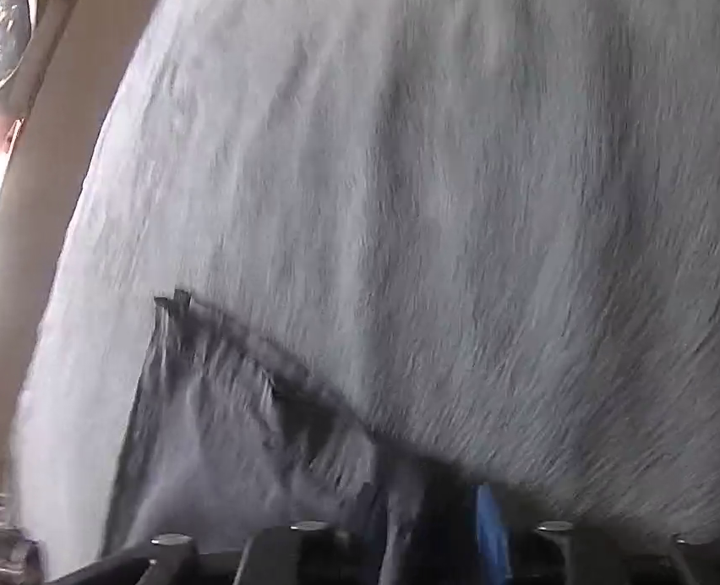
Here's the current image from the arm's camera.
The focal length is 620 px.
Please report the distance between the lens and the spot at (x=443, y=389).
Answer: About 17.8 cm
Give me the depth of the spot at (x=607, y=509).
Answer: About 12.8 cm
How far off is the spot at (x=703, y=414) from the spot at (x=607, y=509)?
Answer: About 3.2 cm
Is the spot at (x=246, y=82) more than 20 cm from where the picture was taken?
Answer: Yes
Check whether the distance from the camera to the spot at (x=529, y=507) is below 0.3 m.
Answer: Yes
